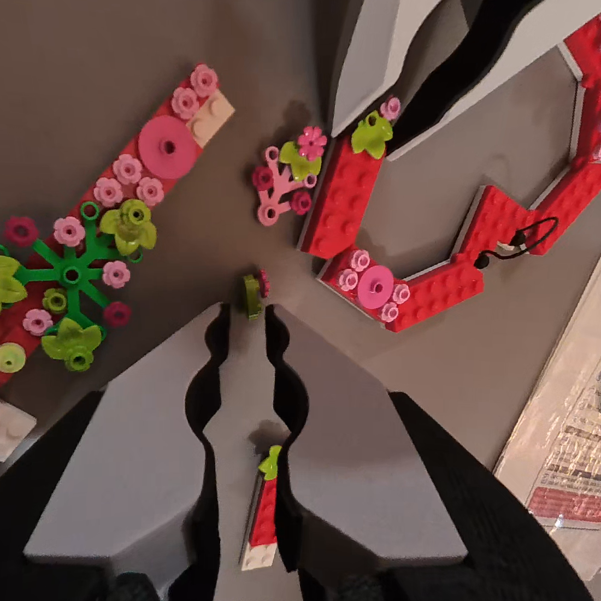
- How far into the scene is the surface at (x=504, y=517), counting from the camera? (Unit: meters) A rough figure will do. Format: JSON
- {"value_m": 0.07}
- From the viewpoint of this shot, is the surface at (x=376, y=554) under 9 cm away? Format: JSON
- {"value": true}
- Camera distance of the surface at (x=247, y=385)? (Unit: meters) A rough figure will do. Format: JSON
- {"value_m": 0.17}
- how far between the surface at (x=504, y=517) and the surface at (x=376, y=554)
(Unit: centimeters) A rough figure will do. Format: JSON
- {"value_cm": 2}
